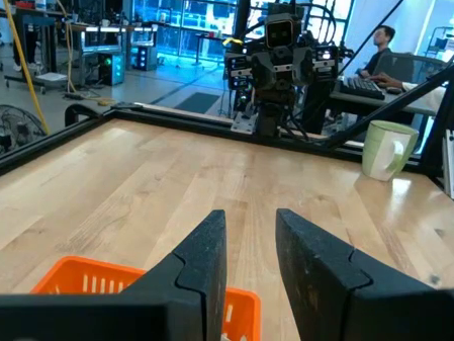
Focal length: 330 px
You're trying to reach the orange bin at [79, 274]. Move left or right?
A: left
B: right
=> A
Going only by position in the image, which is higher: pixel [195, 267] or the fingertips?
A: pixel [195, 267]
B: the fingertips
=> B
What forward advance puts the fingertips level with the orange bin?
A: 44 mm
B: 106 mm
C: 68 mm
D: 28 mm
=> B
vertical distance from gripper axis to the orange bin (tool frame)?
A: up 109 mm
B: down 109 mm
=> B
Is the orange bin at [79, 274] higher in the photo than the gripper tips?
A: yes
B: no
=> B
